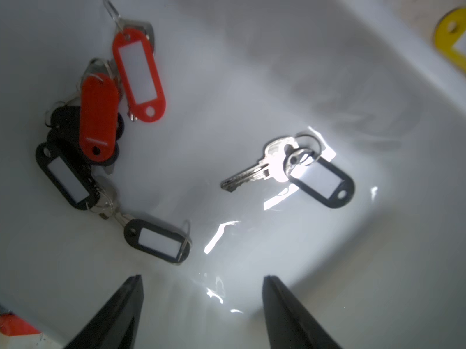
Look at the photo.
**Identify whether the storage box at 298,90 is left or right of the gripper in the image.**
right

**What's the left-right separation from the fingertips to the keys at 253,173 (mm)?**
30 to the right

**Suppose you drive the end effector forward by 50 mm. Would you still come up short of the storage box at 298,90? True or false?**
true

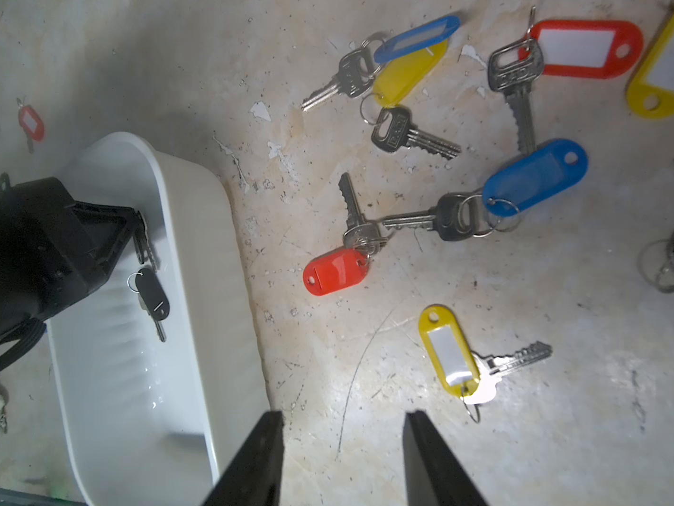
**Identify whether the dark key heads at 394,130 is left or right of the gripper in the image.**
right

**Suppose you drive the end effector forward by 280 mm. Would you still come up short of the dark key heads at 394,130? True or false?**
false

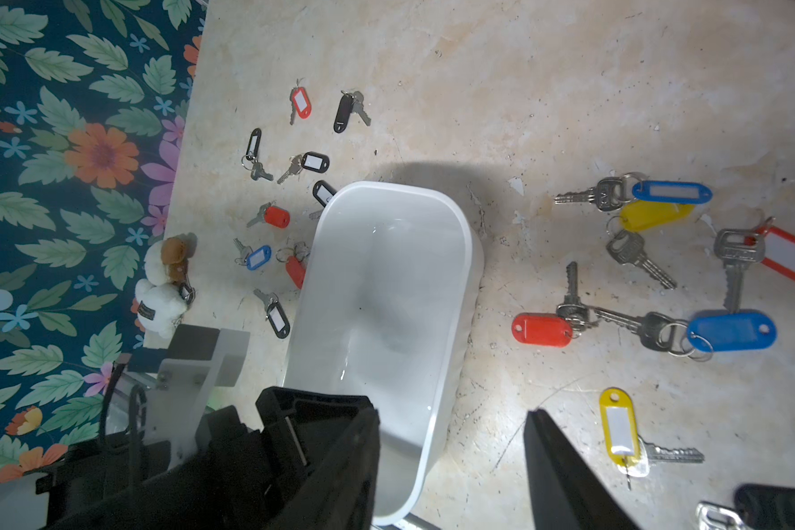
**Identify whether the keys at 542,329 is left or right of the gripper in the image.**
right

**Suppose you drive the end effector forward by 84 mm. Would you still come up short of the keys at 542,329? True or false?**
true

